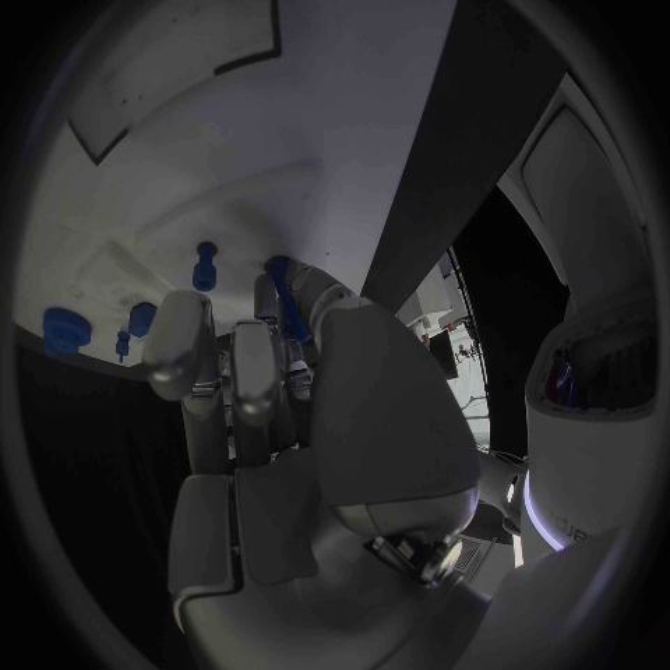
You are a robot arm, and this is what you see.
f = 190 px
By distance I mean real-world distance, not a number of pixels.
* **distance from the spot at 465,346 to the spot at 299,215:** 378.8 cm
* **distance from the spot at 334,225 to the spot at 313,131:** 5.8 cm
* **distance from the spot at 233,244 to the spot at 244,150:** 4.8 cm
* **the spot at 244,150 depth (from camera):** 6.1 cm
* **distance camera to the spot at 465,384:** 292.7 cm
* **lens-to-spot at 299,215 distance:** 9.8 cm
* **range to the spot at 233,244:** 9.9 cm
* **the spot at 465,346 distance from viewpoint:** 293.4 cm
